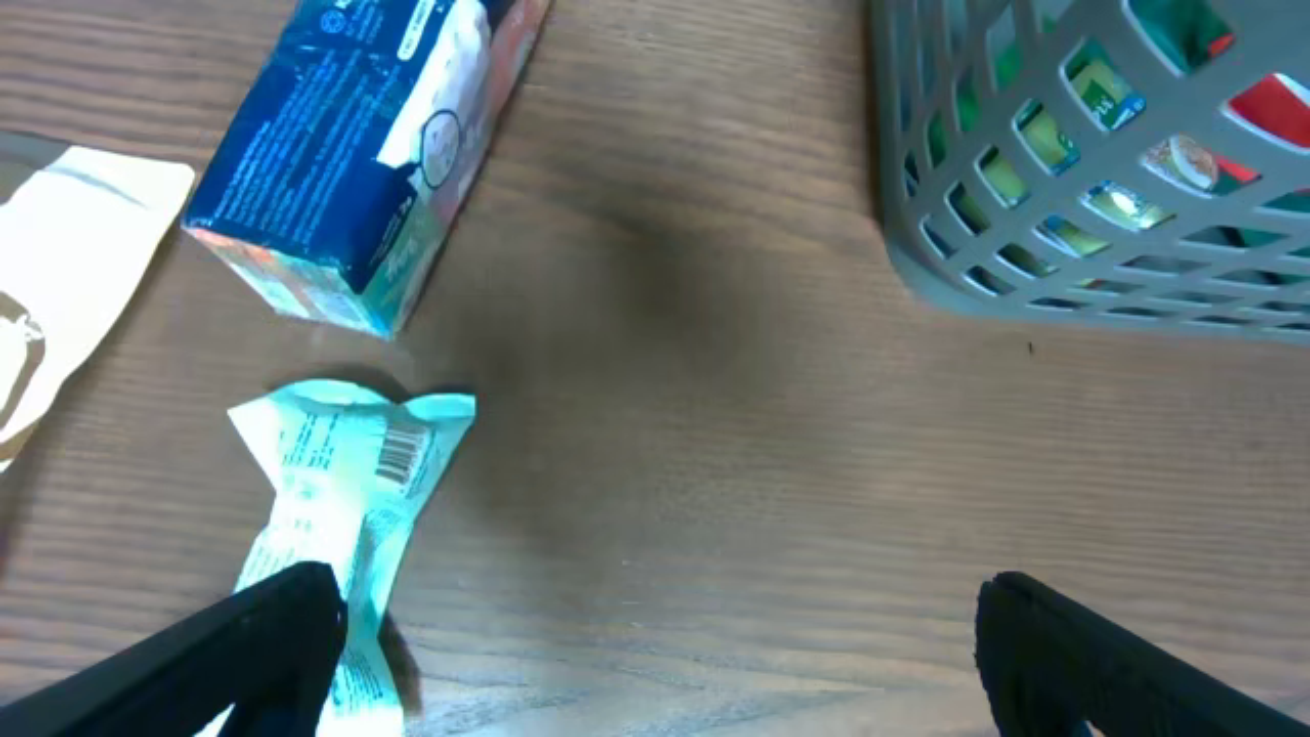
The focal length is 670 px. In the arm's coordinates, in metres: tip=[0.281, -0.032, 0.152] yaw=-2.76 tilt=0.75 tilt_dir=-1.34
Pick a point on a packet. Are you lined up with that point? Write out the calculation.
Packet: at (93, 201)
Where the gripper would land if lowered straight down: (592, 580)
Offset right in the picture ≈ -0.195 m
Offset up in the picture ≈ 0.135 m
Picture right, in the arm's axes = (cos(yaw), sin(yaw)) = (cos(-2.76), sin(-2.76)) = (-0.928, -0.372)
Picture up, in the arm's axes = (-sin(yaw), cos(yaw)) = (0.372, -0.928)
Move = offset right × picture right + offset up × picture up = -0.195 × (-0.928, -0.372) + 0.135 × (0.372, -0.928) = (0.231, -0.053) m
Target = tip + move = (0.281, -0.032) + (0.231, -0.053) = (0.512, -0.085) m
Distance to move = √(0.231² + (-0.053)²) = 0.237 m
Lined up (within 0.02 m)? 0.237 ≥ 0.02, so no
